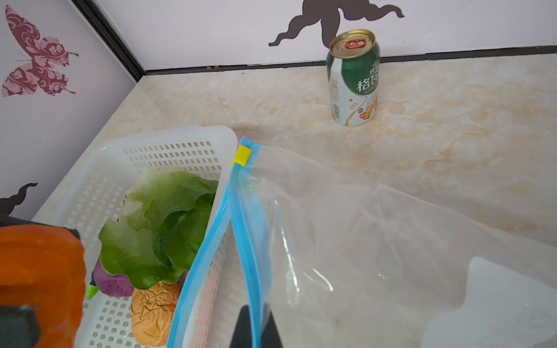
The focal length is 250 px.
> point (60,121) or point (95,171) nearer to camera
Reply in plain English.
Point (95,171) is closest.
> Is point (519,155) nearer the camera than point (410,121) is?
yes
> Estimate how far point (95,171) lies from point (519,155) in the physical scene. Report lengths in inches. Reply in plain English.
Approximately 22.9 inches.
> Is the camera more than 20 inches away from point (369,67)?
no
> Give an estimate of the distance between point (60,121) and point (369,67). Report lengths in inches. Reply in plain English.
About 28.1 inches.
> Point (413,110) vs point (81,8), which is nearer the lens? Reply in plain English.
That would be point (413,110).
> Calculate the distance from point (413,110) to point (81,8). Report lengths in inches. Reply in plain English.
About 30.6 inches.
